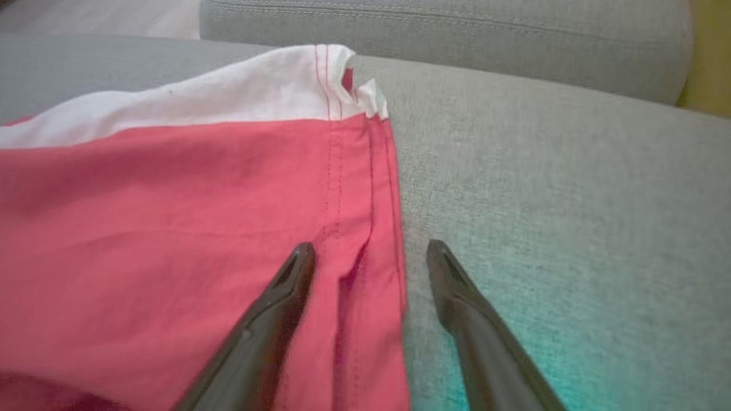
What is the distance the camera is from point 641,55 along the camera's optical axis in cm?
23.7

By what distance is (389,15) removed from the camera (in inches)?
10.73

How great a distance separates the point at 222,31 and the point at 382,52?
0.680ft

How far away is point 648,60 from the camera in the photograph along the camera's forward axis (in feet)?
0.782

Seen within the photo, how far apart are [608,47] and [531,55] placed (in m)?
0.063

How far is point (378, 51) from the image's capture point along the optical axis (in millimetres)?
293

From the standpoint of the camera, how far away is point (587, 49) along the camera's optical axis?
244mm

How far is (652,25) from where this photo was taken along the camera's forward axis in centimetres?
23.1

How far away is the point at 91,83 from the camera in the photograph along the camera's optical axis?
0.187m

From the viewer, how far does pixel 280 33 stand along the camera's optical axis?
0.311 metres

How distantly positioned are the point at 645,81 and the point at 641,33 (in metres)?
0.042

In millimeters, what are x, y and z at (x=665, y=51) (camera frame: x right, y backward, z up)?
(267, -233, 158)

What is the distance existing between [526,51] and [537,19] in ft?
0.083

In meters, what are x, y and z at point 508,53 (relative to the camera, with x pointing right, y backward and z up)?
(0.134, -0.261, 0.165)

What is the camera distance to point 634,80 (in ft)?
0.818

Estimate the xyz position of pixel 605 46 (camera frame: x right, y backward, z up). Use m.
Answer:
(0.213, -0.240, 0.162)
